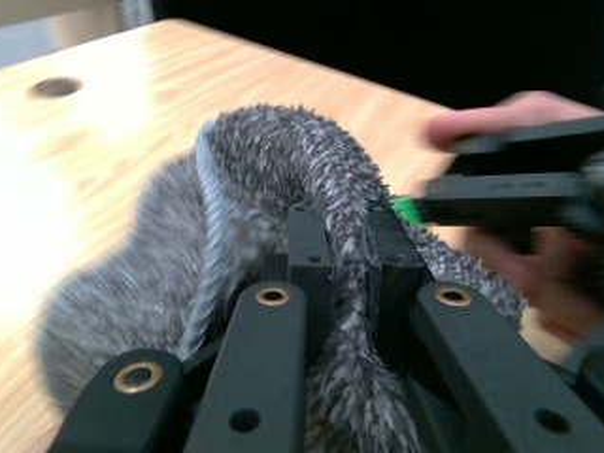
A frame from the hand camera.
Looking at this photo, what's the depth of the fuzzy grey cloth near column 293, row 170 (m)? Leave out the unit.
0.108

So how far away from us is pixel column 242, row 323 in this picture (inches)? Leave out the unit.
2.6

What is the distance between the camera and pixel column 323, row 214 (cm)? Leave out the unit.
9.8

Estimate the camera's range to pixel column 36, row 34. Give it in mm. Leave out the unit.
1449

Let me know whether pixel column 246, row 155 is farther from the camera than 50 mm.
Yes.

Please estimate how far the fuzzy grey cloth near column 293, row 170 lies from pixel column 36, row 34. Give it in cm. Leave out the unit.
177.9

